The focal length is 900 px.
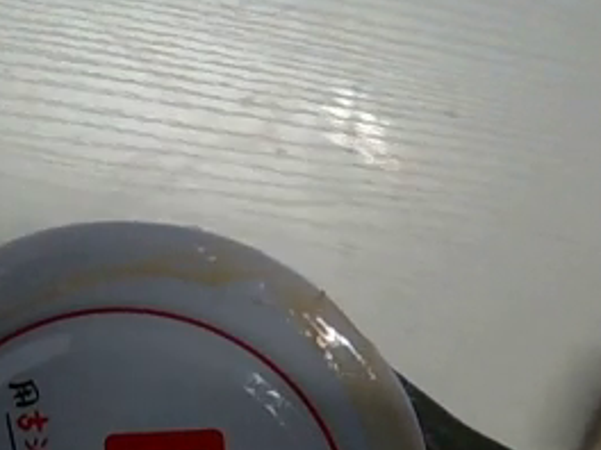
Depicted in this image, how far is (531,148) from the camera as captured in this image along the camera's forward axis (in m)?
0.308

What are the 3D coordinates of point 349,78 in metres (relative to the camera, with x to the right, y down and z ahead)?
(0.015, -0.046, 0.292)

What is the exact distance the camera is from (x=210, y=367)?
3.28 inches

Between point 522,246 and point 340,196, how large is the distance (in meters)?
0.065

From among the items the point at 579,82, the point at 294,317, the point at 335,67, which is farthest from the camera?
the point at 579,82

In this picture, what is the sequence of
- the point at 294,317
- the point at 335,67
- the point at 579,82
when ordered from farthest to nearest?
the point at 579,82 > the point at 335,67 > the point at 294,317

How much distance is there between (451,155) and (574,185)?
0.146 ft

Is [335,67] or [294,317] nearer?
[294,317]

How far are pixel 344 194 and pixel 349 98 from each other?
3.0 centimetres

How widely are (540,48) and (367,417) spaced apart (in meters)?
0.242

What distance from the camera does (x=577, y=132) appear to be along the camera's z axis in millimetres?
312

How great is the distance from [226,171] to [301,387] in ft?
0.665

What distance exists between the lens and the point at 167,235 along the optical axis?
3.56 inches

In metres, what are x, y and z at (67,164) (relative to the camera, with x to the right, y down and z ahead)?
(-0.072, -0.019, 0.272)

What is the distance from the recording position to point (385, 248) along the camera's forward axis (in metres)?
0.299

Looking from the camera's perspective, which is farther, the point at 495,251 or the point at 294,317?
the point at 495,251

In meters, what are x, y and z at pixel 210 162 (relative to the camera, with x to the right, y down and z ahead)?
(-0.029, -0.020, 0.283)

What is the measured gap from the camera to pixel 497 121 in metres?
0.305

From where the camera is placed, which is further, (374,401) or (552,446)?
(552,446)

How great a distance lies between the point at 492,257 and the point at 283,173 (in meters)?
0.077

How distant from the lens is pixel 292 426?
8.5cm

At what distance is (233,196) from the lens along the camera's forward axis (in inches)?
11.23

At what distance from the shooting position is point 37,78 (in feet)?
0.881
